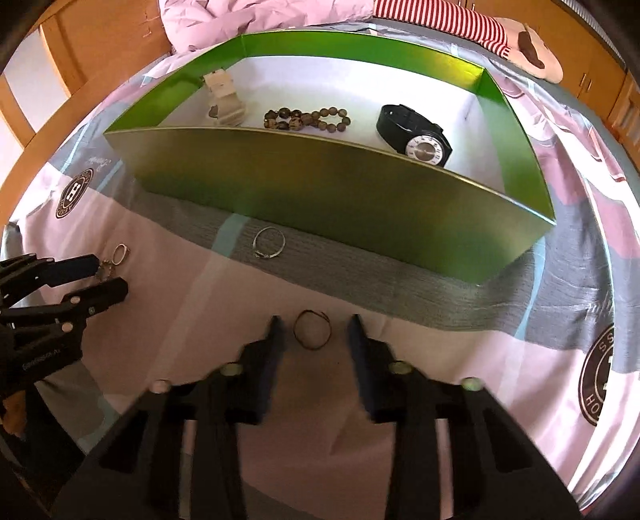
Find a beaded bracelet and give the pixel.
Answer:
(307,119)

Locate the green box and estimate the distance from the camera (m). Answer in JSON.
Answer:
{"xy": [320, 188], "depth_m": 0.107}

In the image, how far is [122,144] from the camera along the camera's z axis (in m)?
0.118

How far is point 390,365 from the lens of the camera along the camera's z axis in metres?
0.079

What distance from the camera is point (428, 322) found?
0.402ft

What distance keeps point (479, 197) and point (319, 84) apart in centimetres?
24.2

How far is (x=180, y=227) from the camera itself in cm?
15.6

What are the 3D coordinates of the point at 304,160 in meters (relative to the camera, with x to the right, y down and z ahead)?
(-0.005, -0.040, 0.094)

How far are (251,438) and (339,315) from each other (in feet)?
0.270

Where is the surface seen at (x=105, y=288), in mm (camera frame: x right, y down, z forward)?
(-138, 19, 116)

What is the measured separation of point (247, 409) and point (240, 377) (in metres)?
0.015

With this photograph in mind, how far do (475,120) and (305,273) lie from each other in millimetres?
219

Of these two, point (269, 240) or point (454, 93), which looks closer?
point (269, 240)

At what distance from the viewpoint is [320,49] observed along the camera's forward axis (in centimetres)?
19.3

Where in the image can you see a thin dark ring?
[312,330]

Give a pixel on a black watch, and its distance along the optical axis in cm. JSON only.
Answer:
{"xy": [416, 134], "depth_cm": 14.6}

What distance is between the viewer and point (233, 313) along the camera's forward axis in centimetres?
13.0

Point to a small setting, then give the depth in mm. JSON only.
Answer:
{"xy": [269, 242], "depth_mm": 147}

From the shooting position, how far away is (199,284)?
5.42 inches

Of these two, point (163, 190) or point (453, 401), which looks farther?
point (163, 190)

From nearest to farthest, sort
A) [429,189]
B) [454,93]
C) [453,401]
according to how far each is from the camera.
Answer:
1. [453,401]
2. [429,189]
3. [454,93]

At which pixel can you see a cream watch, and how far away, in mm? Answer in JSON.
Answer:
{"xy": [224, 100], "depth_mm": 161}

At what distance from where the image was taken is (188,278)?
14.0cm
